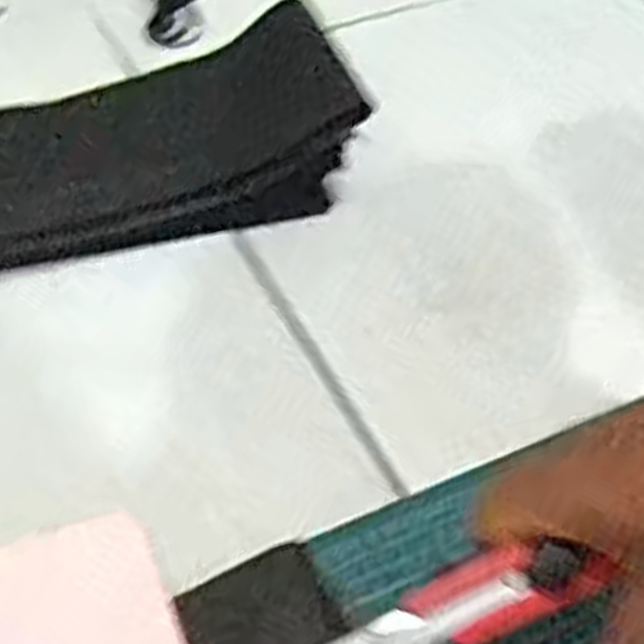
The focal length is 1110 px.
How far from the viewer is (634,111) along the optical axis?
2.572 feet

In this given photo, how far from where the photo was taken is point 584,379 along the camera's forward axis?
2.110ft

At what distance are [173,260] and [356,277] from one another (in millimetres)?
111

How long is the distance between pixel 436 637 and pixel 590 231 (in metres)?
0.35

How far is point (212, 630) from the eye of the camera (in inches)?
20.13

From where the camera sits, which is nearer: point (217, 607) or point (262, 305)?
point (217, 607)

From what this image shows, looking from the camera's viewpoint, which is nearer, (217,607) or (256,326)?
(217,607)

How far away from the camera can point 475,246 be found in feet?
2.28

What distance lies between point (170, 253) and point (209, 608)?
0.23 meters

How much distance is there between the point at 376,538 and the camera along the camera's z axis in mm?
551

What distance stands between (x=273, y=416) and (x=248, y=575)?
0.350 feet

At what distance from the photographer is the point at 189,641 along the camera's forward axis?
1.665 ft

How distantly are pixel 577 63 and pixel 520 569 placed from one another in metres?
0.46

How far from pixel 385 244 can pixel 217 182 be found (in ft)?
0.36

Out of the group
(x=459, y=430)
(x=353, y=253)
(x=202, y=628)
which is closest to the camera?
(x=202, y=628)

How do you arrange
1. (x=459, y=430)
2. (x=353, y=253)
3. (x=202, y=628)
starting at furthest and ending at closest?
(x=353, y=253), (x=459, y=430), (x=202, y=628)

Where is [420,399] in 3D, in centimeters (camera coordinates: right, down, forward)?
(5.5, 4.3, 62.7)

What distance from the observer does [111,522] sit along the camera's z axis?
545mm

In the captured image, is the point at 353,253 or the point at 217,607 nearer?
the point at 217,607

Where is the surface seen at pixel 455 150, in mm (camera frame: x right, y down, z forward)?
(87, -113, 737)

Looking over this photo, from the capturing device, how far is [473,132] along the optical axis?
746mm

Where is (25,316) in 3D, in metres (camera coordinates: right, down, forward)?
(-0.170, -0.003, 0.628)

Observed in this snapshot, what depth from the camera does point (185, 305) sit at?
2.131 ft
